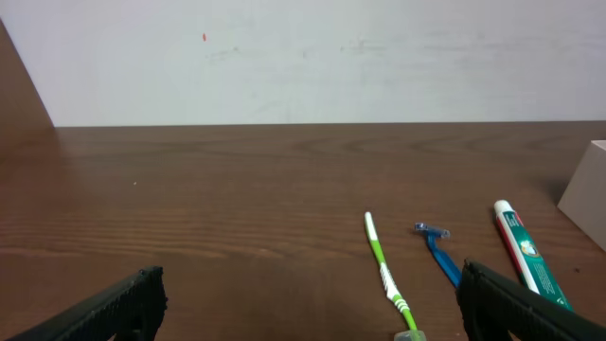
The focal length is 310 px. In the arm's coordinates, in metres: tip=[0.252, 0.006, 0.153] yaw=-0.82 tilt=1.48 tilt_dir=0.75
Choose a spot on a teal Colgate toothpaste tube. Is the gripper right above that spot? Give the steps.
Teal Colgate toothpaste tube: pixel (540, 280)
Where the gripper would land: below the picture
Error right in the picture ≈ 0.208 m
Error up in the picture ≈ 0.118 m
Picture right, in the arm's axes = (cos(yaw), sin(yaw)) = (cos(-0.82), sin(-0.82)) = (0.682, -0.731)
Picture up, in the arm's axes = (-sin(yaw), cos(yaw)) = (0.731, 0.682)
Move = error right × picture right + error up × picture up = 0.208 × (0.682, -0.731) + 0.118 × (0.731, 0.682) = (0.228, -0.072) m
New position = tip + move = (0.252, 0.006) + (0.228, -0.072) = (0.480, -0.066) m
Length of the move = √(0.228² + (-0.072)²) = 0.239 m
Lined up (within 0.02 m)? 0.239 ≥ 0.02, so no
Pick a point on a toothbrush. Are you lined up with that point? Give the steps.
Toothbrush: pixel (394, 296)
Where the gripper would land: below the picture
Error right in the picture ≈ 0.078 m
Error up in the picture ≈ 0.109 m
Picture right, in the arm's axes = (cos(yaw), sin(yaw)) = (cos(-0.82), sin(-0.82)) = (0.682, -0.731)
Picture up, in the arm's axes = (-sin(yaw), cos(yaw)) = (0.731, 0.682)
Move = error right × picture right + error up × picture up = 0.078 × (0.682, -0.731) + 0.109 × (0.731, 0.682) = (0.133, 0.017) m
New position = tip + move = (0.252, 0.006) + (0.133, 0.017) = (0.385, 0.023) m
Length of the move = √(0.133² + 0.017²) = 0.134 m
Lined up (within 0.02 m)? 0.134 ≥ 0.02, so no
